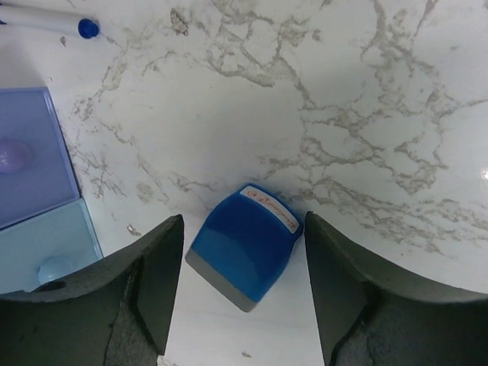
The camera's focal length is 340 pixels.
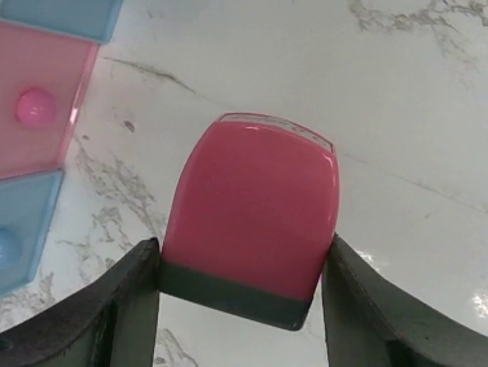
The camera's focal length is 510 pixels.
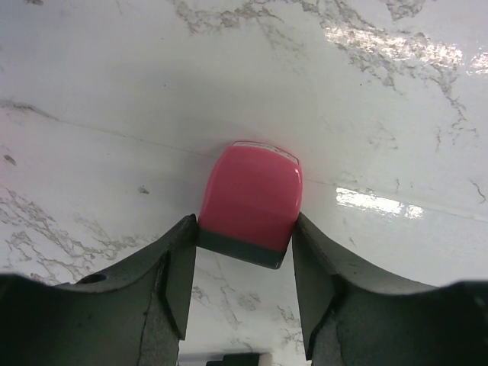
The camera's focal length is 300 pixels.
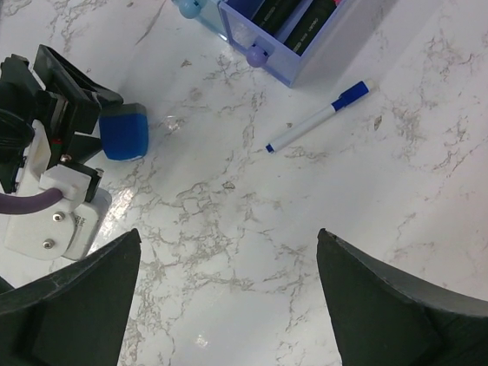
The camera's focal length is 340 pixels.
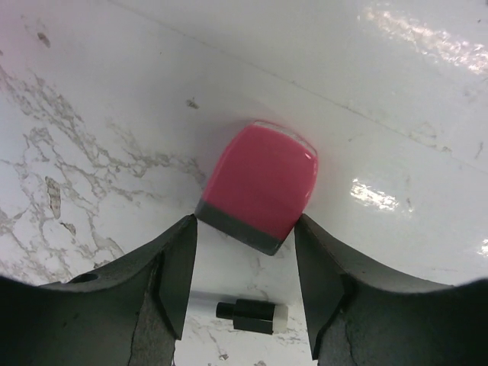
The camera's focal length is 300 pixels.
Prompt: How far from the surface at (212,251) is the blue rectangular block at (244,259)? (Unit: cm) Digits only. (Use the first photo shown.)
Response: 1.5

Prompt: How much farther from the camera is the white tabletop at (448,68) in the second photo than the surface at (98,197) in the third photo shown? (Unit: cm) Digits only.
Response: 4.9

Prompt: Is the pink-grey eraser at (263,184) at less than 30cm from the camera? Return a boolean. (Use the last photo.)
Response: True

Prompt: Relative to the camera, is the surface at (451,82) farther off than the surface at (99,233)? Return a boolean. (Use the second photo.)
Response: False

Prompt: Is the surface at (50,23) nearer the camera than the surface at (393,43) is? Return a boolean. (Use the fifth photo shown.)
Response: False

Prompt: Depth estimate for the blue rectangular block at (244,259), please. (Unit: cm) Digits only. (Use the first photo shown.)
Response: 14.4

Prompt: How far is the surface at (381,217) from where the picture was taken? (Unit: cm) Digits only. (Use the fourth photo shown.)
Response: 31.9

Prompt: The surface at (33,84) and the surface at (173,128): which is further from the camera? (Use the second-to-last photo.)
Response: surface at (173,128)

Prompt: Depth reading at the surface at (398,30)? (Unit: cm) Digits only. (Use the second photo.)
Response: 21.7

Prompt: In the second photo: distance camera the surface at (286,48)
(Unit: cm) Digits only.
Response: 23.3

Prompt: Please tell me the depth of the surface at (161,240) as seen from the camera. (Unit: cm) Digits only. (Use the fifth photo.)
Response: 10.7

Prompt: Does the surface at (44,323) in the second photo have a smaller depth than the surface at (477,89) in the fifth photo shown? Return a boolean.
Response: True

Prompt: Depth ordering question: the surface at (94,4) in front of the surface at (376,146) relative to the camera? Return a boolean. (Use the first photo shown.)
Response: False

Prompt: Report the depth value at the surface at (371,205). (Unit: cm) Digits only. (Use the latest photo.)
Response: 14.3

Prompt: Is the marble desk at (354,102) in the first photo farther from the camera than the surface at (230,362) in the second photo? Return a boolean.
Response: False

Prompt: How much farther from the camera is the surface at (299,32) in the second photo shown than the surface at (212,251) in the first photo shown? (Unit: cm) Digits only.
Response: 8.3

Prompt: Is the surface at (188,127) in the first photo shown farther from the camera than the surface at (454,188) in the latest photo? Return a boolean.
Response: True

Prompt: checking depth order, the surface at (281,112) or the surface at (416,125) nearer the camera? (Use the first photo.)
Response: surface at (416,125)

